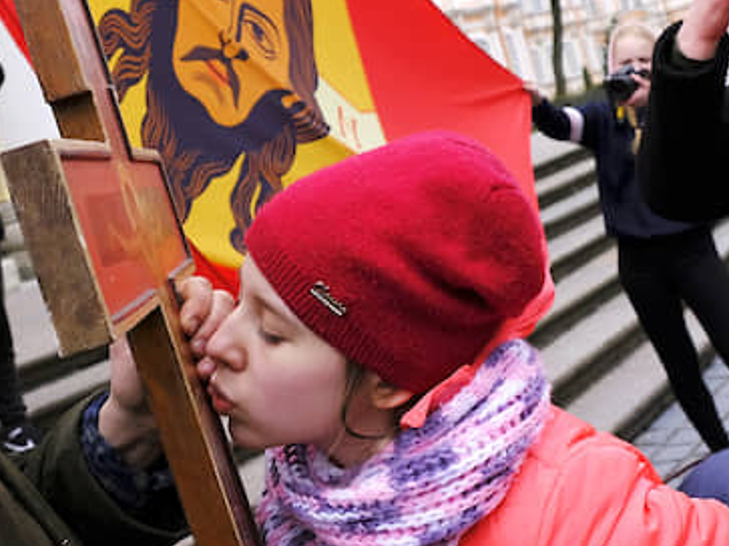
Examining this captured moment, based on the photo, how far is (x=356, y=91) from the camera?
3.55m

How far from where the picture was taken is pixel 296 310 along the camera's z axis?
1.47m

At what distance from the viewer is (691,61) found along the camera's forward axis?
82.5 inches

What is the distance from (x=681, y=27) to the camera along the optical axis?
208cm

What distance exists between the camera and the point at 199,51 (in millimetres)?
3035

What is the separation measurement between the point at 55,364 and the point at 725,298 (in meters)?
3.44

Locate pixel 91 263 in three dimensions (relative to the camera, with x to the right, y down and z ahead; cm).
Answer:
(-24, -1, 102)

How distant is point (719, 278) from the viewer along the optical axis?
5132 mm

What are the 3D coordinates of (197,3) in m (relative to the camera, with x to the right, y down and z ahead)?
(-0.44, -0.72, 3.05)

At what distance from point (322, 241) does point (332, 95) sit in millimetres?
2085

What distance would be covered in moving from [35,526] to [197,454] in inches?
12.5

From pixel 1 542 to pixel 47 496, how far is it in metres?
0.47

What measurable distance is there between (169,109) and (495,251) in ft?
5.49

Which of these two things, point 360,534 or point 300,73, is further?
point 300,73

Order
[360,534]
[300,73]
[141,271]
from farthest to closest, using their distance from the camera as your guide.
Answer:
[300,73]
[360,534]
[141,271]

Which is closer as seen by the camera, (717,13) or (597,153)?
(717,13)

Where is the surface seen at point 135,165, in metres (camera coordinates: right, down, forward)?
(-0.29, -0.14, 1.44)

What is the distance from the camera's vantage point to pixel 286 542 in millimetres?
1615

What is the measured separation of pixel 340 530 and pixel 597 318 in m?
6.64

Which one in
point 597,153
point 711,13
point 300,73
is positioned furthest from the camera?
point 597,153

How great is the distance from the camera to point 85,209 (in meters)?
1.08

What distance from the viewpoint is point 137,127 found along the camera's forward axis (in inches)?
112
